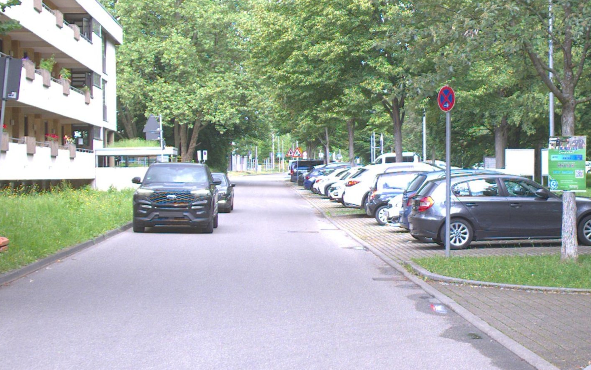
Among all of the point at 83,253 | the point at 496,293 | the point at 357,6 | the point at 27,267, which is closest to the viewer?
the point at 496,293

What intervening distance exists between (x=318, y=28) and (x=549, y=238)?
2087cm

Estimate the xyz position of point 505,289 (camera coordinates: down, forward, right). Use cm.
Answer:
(138, 1905, 279)

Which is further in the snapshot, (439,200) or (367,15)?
(367,15)

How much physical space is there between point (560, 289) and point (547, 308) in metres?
2.21

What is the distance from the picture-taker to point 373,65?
1897 inches

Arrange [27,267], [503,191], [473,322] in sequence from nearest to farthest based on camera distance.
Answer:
[473,322] < [27,267] < [503,191]

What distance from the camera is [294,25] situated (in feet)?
152

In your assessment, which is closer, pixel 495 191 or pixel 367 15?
pixel 495 191

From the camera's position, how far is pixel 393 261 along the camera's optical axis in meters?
25.2

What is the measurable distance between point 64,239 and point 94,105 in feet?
146

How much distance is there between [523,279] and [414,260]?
17.9 feet

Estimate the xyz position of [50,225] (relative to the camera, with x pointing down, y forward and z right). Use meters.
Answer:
(0.75, 26.55, -4.50)

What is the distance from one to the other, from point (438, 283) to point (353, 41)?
84.2 ft

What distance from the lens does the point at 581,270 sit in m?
19.8

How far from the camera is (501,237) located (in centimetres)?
2729

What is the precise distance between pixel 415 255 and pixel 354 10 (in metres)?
20.0

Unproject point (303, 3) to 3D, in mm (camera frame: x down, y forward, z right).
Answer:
(-6052, 48268, 275)

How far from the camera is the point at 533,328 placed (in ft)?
47.8

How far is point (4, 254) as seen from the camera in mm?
20902

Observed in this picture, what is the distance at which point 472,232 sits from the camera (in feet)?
89.5

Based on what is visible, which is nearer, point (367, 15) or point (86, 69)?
point (367, 15)

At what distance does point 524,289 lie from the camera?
744 inches
